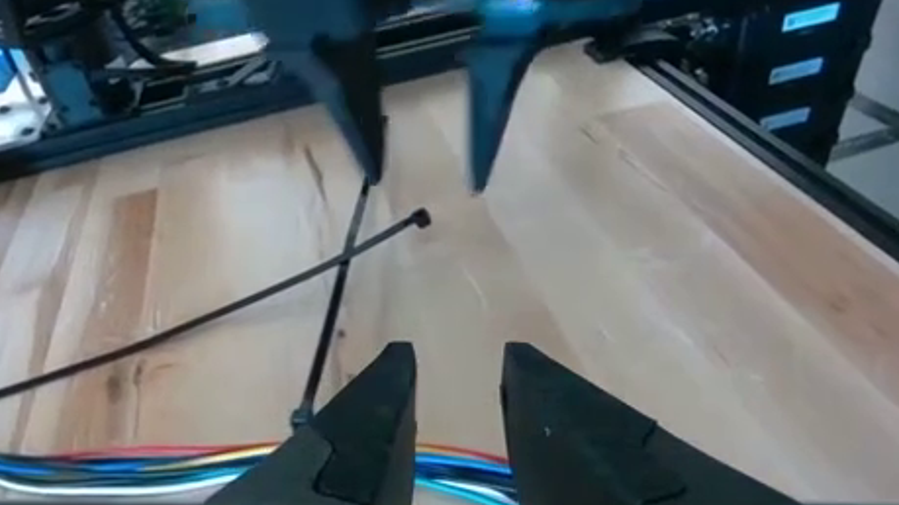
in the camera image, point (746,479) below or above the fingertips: below
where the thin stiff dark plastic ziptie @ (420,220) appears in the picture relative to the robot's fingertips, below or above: above
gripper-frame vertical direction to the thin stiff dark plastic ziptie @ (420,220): down
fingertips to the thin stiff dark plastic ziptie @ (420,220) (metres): 0.22
